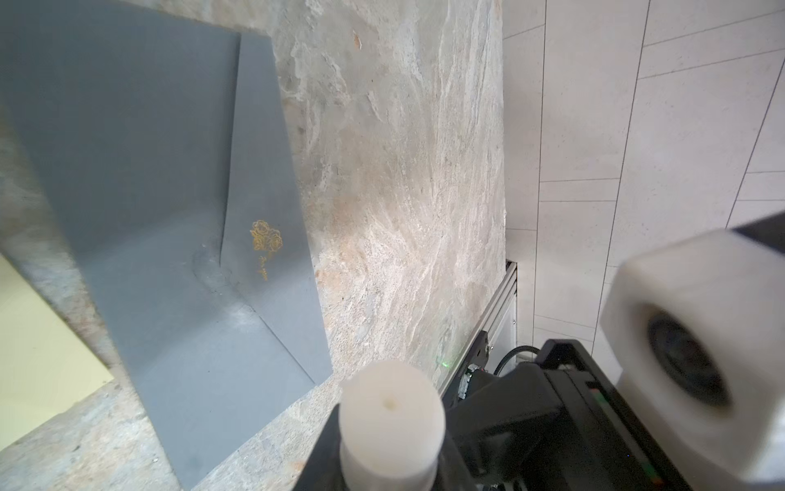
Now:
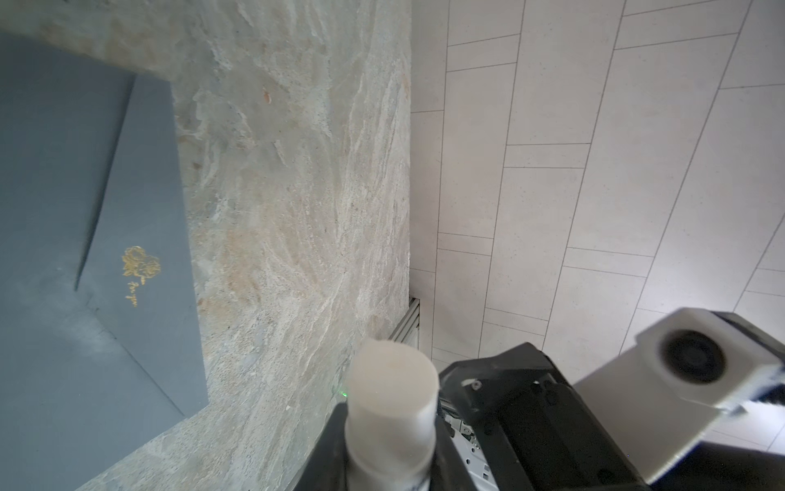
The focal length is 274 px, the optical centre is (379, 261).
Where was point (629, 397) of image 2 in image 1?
out of view
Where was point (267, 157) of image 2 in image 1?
[362, 113]
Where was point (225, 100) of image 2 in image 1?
[319, 51]
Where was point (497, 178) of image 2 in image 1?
[627, 96]
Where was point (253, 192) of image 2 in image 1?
[353, 154]
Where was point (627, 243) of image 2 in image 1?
out of view
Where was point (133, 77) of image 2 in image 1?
[239, 38]
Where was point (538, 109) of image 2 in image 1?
out of view
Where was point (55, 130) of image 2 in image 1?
[183, 106]
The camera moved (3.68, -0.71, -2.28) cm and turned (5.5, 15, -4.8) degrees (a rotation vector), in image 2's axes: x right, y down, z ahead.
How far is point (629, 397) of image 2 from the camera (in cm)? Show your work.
In image 1: out of view, so can't triangulate
Depth ≈ 14.3 cm
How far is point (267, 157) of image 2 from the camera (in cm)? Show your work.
In image 1: (362, 113)
Lens distortion: small, but non-square pixels can throw off triangulation
Depth ≈ 24.6 cm
